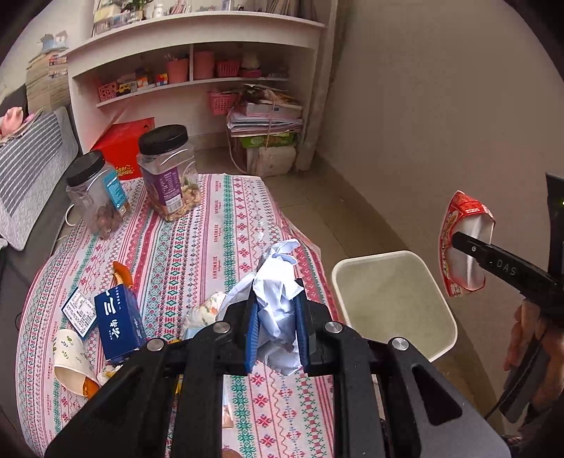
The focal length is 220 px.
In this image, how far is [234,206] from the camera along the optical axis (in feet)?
1.402

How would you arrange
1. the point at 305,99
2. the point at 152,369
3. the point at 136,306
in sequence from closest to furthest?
the point at 152,369
the point at 136,306
the point at 305,99

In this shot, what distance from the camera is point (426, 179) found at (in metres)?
0.542

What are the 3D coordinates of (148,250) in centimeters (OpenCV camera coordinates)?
(-23.2, 3.1, 34.2)

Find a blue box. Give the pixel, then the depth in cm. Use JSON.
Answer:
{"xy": [118, 325], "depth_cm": 20.4}

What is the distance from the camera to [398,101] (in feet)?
1.792

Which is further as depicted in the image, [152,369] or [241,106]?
[241,106]

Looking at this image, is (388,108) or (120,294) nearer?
(120,294)

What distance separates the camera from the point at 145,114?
0.881 m

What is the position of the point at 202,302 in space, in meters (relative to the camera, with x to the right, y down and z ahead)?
(-0.110, 0.101, 0.291)

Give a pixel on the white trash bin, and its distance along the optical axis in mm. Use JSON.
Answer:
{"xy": [394, 299], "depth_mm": 439}

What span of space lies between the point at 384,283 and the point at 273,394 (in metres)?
0.350

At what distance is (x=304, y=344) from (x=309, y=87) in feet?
3.190

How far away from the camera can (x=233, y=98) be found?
2.900 ft

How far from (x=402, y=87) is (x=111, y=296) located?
2.967 ft

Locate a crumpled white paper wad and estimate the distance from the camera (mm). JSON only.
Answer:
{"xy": [276, 282], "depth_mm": 103}

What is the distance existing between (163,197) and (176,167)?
60 mm

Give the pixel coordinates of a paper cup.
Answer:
(71,359)

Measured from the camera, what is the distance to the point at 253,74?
0.815 metres

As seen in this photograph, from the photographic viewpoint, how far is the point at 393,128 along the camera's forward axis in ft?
1.987

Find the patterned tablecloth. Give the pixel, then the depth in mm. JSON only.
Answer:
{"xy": [197, 247], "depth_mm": 359}

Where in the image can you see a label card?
(79, 310)

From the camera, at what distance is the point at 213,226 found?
391mm
